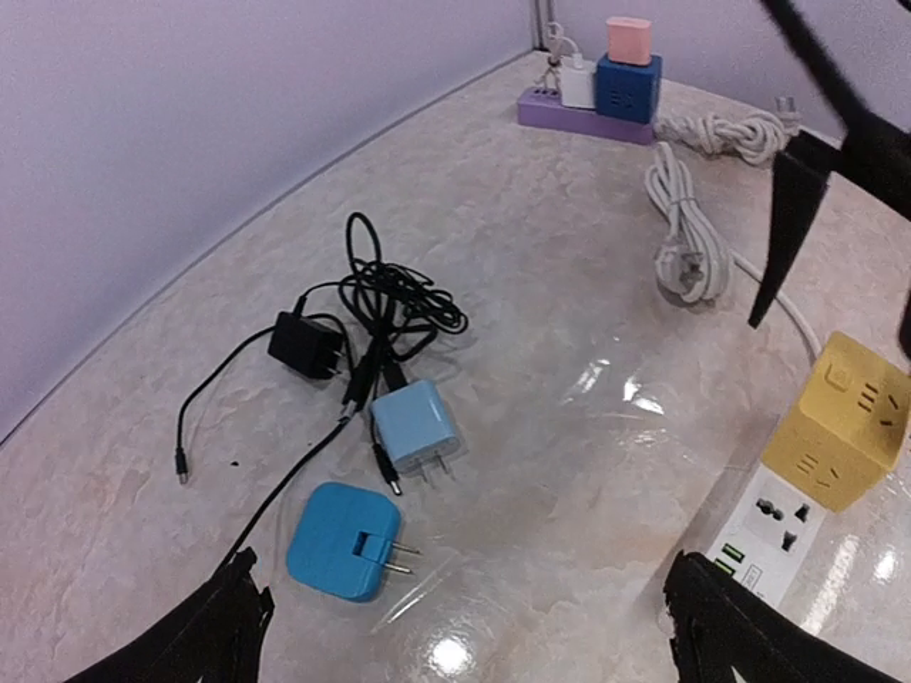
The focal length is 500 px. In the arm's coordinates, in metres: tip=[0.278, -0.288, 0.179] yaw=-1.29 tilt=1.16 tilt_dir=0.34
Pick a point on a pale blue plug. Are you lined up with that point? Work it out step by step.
Pale blue plug: at (413, 424)
Going straight down, the gripper lands at: (513, 654)
Offset right in the image ~ -0.049 m
Offset up in the image ~ 0.130 m
Image right, in the arm's axes = (cos(yaw), sin(yaw)) = (cos(-1.29), sin(-1.29)) = (0.277, -0.961)
Image up, in the arm's axes = (-sin(yaw), cos(yaw)) = (0.961, 0.277)
Move = offset right * image right + offset up * image up = -0.049 * (0.277, -0.961) + 0.130 * (0.961, 0.277) = (0.111, 0.083) m
Goal = tip + move = (0.278, -0.288) + (0.111, 0.083) = (0.389, -0.205) m
Distance to move = sqrt(0.111**2 + 0.083**2) = 0.139 m
Lined up (within 0.02 m)? 0.139 >= 0.02, so no
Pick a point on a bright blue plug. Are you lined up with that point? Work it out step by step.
Bright blue plug: at (342, 541)
Going straight down, the gripper lands at: (513, 654)
Offset right in the image ~ -0.092 m
Offset up in the image ~ 0.064 m
Image right, in the arm's axes = (cos(yaw), sin(yaw)) = (cos(-1.29), sin(-1.29)) = (0.277, -0.961)
Image up, in the arm's axes = (-sin(yaw), cos(yaw)) = (0.961, 0.277)
Move = offset right * image right + offset up * image up = -0.092 * (0.277, -0.961) + 0.064 * (0.961, 0.277) = (0.036, 0.106) m
Goal = tip + move = (0.278, -0.288) + (0.036, 0.106) = (0.314, -0.182) m
Distance to move = sqrt(0.036**2 + 0.106**2) = 0.112 m
Lined up (within 0.02 m)? 0.112 >= 0.02, so no
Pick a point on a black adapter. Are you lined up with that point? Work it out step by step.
Black adapter: at (303, 346)
Going straight down, the gripper lands at: (513, 654)
Offset right in the image ~ -0.131 m
Offset up in the image ~ 0.199 m
Image right, in the arm's axes = (cos(yaw), sin(yaw)) = (cos(-1.29), sin(-1.29)) = (0.277, -0.961)
Image up, in the arm's axes = (-sin(yaw), cos(yaw)) = (0.961, 0.277)
Move = offset right * image right + offset up * image up = -0.131 * (0.277, -0.961) + 0.199 * (0.961, 0.277) = (0.155, 0.181) m
Goal = tip + move = (0.278, -0.288) + (0.155, 0.181) = (0.433, -0.107) m
Distance to move = sqrt(0.155**2 + 0.181**2) = 0.238 m
Lined up (within 0.02 m)? 0.238 >= 0.02, so no
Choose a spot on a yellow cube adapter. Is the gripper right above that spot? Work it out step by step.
Yellow cube adapter: at (847, 421)
Going straight down, the gripper lands at: (513, 654)
Offset right in the image ~ 0.165 m
Offset up in the image ~ 0.063 m
Image right, in the arm's axes = (cos(yaw), sin(yaw)) = (cos(-1.29), sin(-1.29)) = (0.277, -0.961)
Image up, in the arm's axes = (-sin(yaw), cos(yaw)) = (0.961, 0.277)
Move = offset right * image right + offset up * image up = 0.165 * (0.277, -0.961) + 0.063 * (0.961, 0.277) = (0.106, -0.141) m
Goal = tip + move = (0.278, -0.288) + (0.106, -0.141) = (0.384, -0.429) m
Distance to move = sqrt(0.106**2 + (-0.141)**2) = 0.176 m
Lined up (within 0.02 m)? 0.176 >= 0.02, so no
